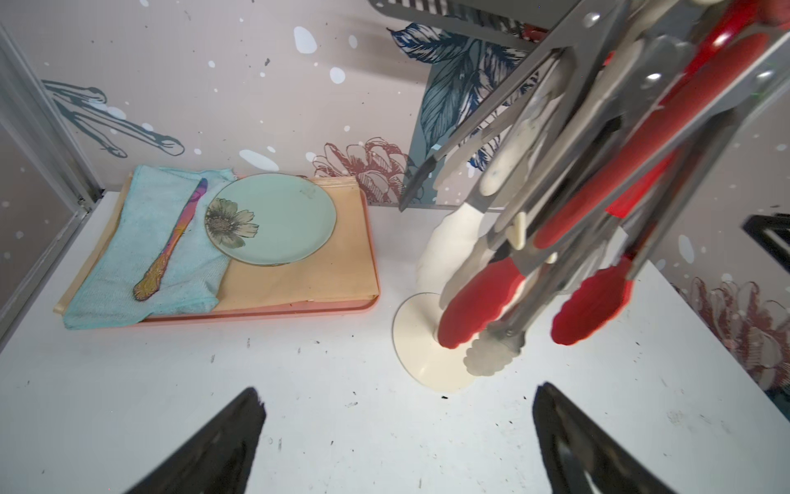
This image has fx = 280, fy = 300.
What lateral offset do the fingertips have to make up to be aligned with the pale green flowered plate at (273, 215)?
(A) right: 204mm
(B) left: 204mm
(B) left: 204mm
Sideways move to line up with the blue cloth at (103, 306), please.
(A) left: 339mm
(B) right: 339mm
(A) left: 339mm
If I'm looking through this camera, how far away is the blue cloth at (103, 306)?
(A) 323mm
(B) 59mm
(C) 104mm
(D) 183mm
(A) 323mm
Depth reading at the pale green flowered plate at (273, 215)?
(A) 1002mm
(B) 472mm
(B) 472mm
